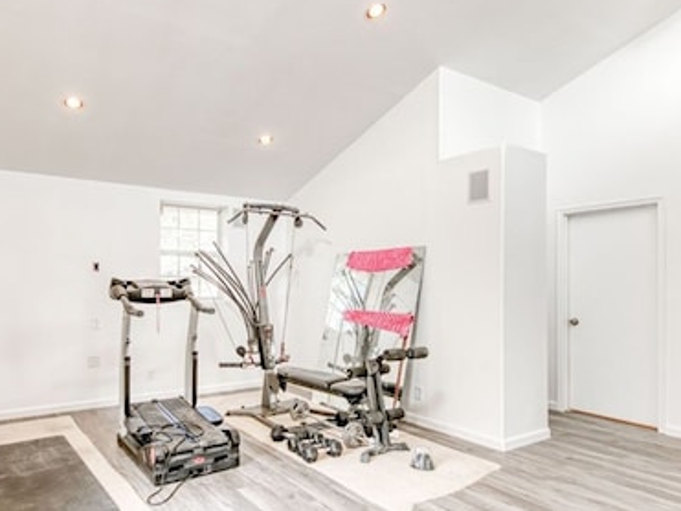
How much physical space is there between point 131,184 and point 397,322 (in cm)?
341

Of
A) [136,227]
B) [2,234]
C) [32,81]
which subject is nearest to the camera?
[32,81]

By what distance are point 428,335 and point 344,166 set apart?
2.28 meters

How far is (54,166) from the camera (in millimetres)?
4362

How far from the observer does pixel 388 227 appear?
493 centimetres

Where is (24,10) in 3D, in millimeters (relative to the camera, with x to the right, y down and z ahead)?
(-2143, -1636, 2886)

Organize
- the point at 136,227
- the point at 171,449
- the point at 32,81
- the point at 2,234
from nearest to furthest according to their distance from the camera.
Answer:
the point at 171,449 < the point at 32,81 < the point at 2,234 < the point at 136,227

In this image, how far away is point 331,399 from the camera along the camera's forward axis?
5.00 m

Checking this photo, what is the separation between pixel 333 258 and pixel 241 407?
6.87 ft

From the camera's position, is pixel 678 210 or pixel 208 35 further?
pixel 678 210

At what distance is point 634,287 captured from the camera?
15.7 ft

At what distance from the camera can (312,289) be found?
5774mm

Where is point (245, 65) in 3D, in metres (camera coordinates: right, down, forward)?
(-0.86, -1.59, 3.90)

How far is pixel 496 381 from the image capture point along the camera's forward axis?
3.85m

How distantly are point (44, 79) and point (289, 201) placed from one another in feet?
11.1

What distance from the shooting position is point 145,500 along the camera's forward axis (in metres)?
2.47

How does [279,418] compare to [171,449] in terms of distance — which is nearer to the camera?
[171,449]

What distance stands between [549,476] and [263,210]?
3.39 metres

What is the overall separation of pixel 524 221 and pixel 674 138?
1.62 meters

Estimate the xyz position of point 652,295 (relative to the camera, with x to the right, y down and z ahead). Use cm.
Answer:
(287, 43, 468)

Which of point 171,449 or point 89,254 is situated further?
point 89,254

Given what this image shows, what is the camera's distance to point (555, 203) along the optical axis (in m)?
5.32

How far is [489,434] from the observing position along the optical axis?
381 centimetres
